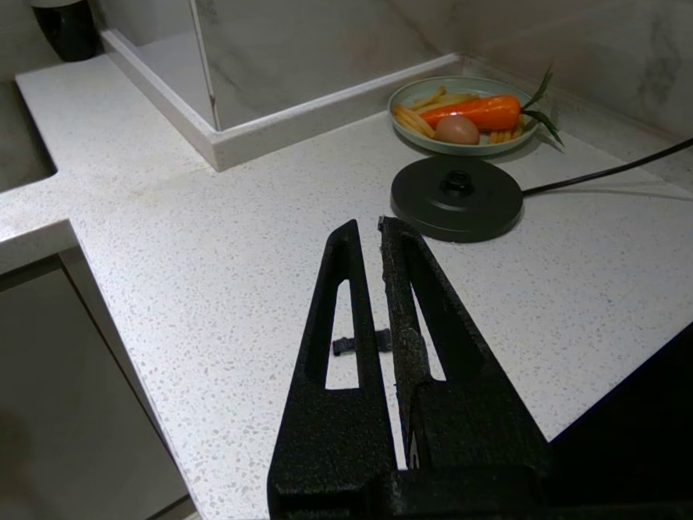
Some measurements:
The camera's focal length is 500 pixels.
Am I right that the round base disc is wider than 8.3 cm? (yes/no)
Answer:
Yes.
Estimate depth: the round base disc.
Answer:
I'd estimate 54.4 cm.
